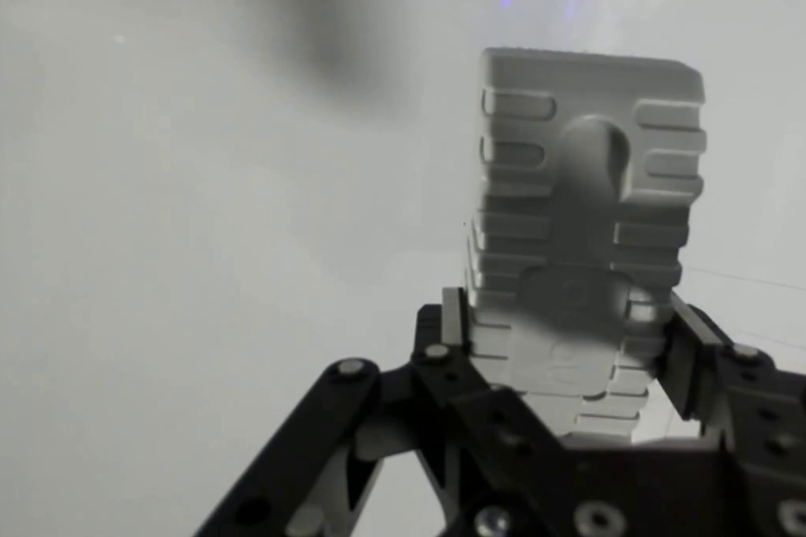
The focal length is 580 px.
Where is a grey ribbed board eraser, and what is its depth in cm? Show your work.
Position in the image: (590, 148)
Edge pixels: (468, 235), (678, 253)
Size in pixels = sqrt((678 - 468)^2 + (253 - 235)^2) = 211 px
Actual size: about 5.4 cm
Distance = focal length * actual size / size in pixels = 580 * 5.4 / 211 = 14.8 cm
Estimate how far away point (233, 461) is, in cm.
51.8
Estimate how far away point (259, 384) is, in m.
0.506
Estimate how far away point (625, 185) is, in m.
0.139
